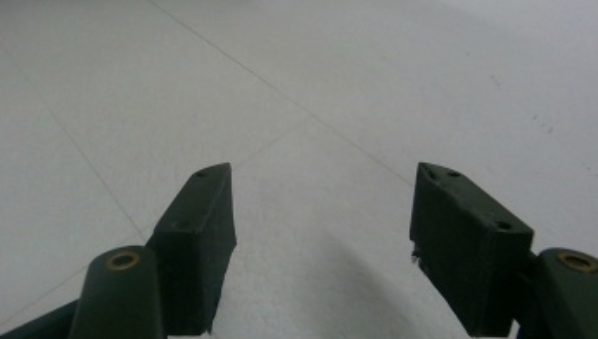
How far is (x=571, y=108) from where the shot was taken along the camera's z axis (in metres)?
0.183

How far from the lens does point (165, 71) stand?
20.4cm

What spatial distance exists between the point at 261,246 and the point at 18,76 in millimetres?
175

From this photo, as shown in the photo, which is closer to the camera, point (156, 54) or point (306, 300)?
point (306, 300)

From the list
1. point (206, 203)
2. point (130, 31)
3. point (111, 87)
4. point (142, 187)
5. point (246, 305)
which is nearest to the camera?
point (206, 203)

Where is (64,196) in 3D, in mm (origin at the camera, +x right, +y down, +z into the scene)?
(-98, 11, 153)

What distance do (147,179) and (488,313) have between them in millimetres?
135

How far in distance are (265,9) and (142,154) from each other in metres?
0.132

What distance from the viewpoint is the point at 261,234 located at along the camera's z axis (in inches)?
5.58

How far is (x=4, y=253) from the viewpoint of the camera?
137mm

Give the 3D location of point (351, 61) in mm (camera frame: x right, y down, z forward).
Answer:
(29, -60, 208)

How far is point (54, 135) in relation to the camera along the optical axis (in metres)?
0.174

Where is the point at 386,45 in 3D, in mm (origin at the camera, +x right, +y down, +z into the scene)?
(50, -71, 217)

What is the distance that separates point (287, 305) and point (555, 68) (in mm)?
189

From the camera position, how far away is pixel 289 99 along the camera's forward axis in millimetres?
188

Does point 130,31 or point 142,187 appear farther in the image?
point 130,31

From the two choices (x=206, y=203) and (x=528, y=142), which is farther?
(x=528, y=142)

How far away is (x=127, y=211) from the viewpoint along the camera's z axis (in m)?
0.148

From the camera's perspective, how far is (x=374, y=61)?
20.8 cm

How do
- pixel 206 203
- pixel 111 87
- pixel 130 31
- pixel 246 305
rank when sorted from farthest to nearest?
pixel 130 31 > pixel 111 87 > pixel 246 305 > pixel 206 203

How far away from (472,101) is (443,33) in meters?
0.059

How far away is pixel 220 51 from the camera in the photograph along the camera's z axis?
21.5cm

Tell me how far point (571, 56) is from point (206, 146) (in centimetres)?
20.2
